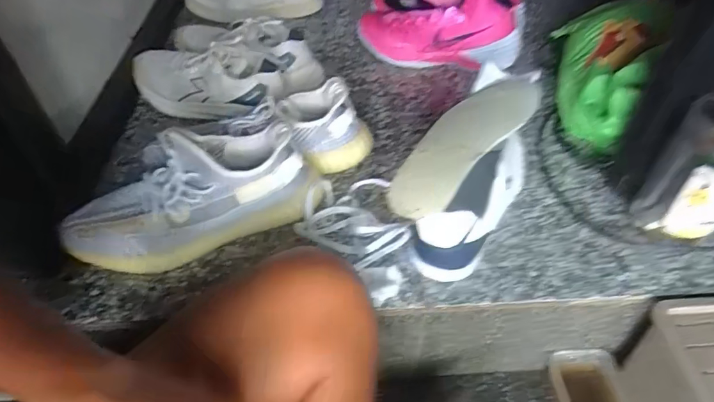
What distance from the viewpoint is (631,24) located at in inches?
27.20

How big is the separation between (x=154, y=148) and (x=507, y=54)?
60.9 cm

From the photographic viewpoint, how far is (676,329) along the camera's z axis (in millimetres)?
490

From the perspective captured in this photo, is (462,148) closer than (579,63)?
Yes

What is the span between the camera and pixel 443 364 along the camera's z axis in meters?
0.600

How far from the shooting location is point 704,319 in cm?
49.3

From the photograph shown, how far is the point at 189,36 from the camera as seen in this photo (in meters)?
0.813

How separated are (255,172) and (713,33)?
1.702ft

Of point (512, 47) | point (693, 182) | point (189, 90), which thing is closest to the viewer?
point (693, 182)

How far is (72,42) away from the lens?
1.019 metres

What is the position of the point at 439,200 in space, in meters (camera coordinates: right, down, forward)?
(0.084, 0.000, 0.466)

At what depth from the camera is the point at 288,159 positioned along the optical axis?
1.711ft

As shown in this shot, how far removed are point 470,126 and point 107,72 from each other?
861mm

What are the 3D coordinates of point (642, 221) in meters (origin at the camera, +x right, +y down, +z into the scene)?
(0.356, 0.025, 0.569)

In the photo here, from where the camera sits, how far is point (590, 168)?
65.5 centimetres

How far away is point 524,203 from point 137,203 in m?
0.490

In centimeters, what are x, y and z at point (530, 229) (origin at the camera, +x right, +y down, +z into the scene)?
(22.0, 3.6, 57.9)

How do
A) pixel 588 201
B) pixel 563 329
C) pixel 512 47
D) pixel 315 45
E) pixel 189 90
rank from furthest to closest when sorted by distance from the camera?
pixel 315 45
pixel 512 47
pixel 189 90
pixel 588 201
pixel 563 329

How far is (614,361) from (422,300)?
298mm

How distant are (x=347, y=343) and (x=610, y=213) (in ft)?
1.338

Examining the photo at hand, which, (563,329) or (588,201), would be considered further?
(588,201)

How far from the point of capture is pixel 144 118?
0.742 metres

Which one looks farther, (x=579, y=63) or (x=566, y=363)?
(x=579, y=63)
